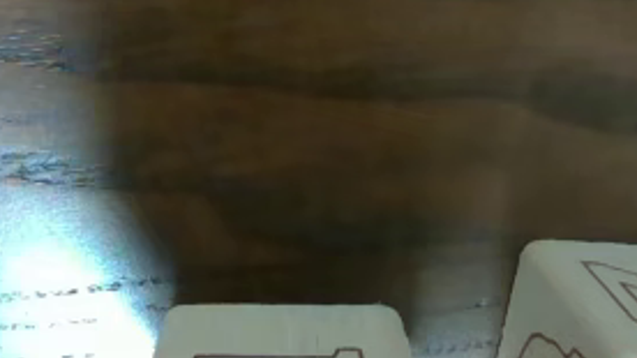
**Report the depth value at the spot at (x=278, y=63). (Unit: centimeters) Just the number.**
9.6

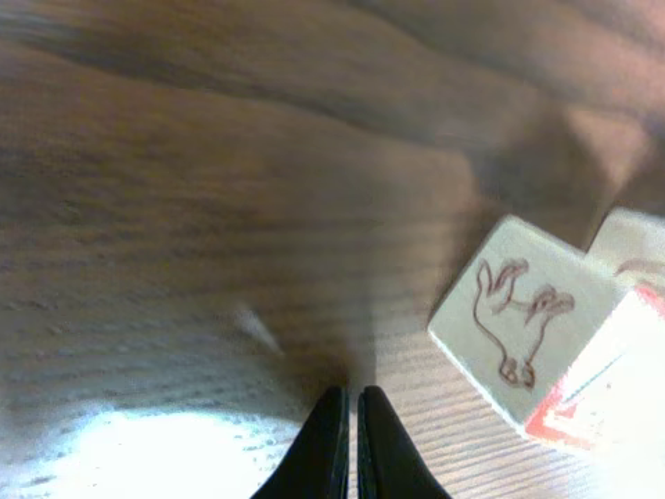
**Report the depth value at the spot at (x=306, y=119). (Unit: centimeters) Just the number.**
6.9

